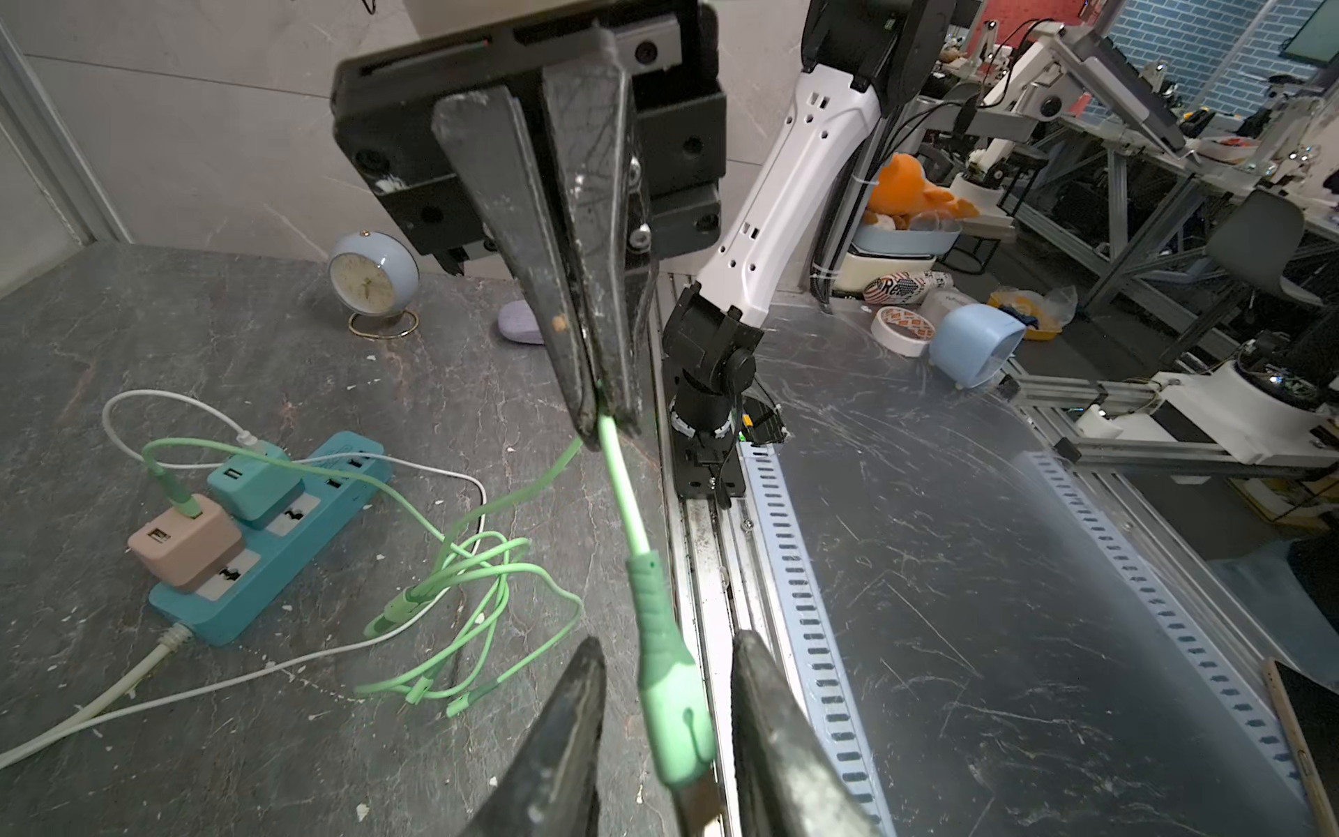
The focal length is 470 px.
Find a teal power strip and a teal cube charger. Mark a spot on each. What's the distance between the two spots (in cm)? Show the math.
Teal power strip: pixel (230, 600), depth: about 31.1 cm
Teal cube charger: pixel (253, 486), depth: about 32.6 cm
Gap in the image plane: about 6.8 cm
Depth gap = 32.6 - 31.1 = 1.5 cm
Distance = sqrt(gap in the image plane^2 + depth gap^2) = sqrt(6.8^2 + 1.5^2) = 7.0 cm
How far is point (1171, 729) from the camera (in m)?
0.376
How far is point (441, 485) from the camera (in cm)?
42.8
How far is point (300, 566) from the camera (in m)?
0.356
